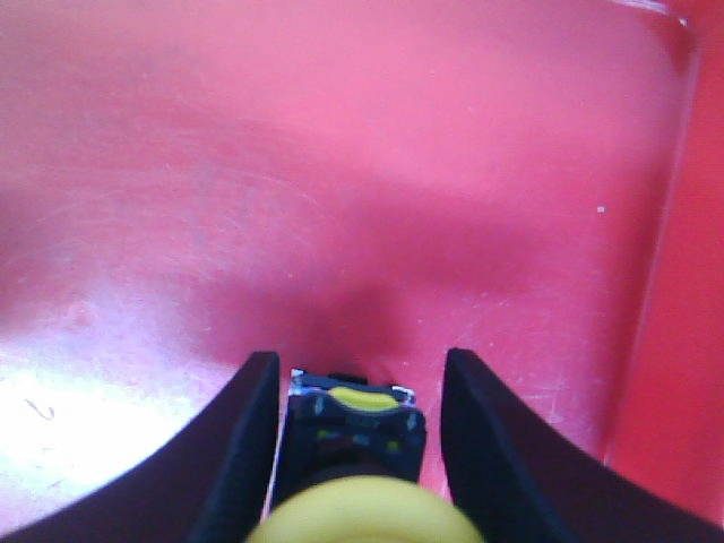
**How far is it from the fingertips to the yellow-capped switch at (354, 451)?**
The separation between the fingertips and the yellow-capped switch at (354, 451) measures 1.7 centimetres.

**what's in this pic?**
A scuffed red surface with a raised red edge on the right, and two dark gripper fingers either side of a small black object with yellow on it.

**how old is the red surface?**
Can't tell its age from the photo.

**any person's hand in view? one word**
No

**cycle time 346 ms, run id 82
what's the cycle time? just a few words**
346 ms

